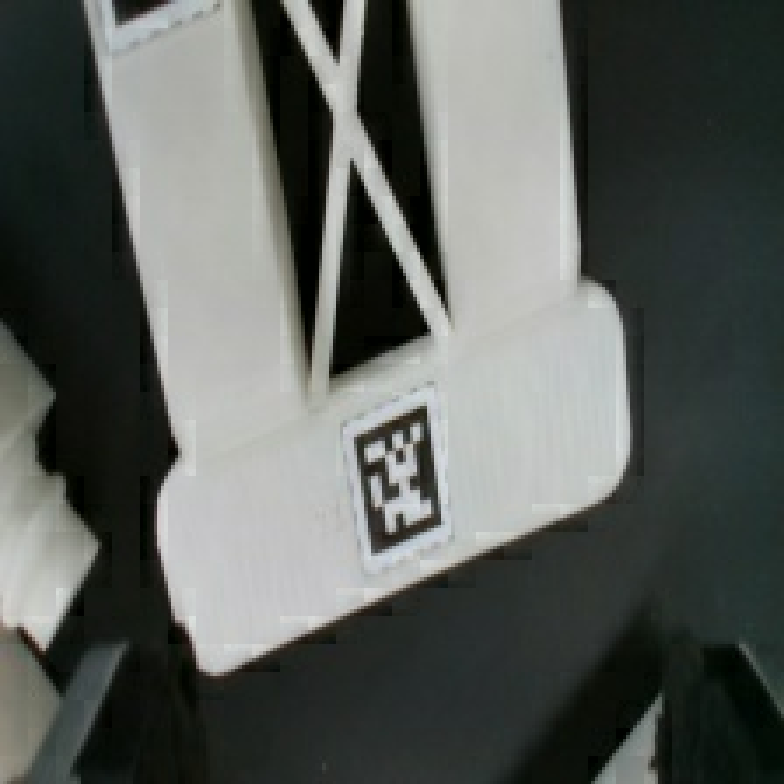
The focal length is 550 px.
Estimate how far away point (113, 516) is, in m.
0.165
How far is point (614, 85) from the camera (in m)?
0.157
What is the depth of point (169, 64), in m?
0.121
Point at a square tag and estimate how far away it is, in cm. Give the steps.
Pixel: (397, 453)
Edges: (350, 487), (443, 473)
Size in the image = sqrt((443 - 350)**2 + (487 - 473)**2) = 94 px
True size ~ 2.5 cm
Depth = focal length * true size / size in the image = 550 * 2.5 / 94 = 14.6 cm
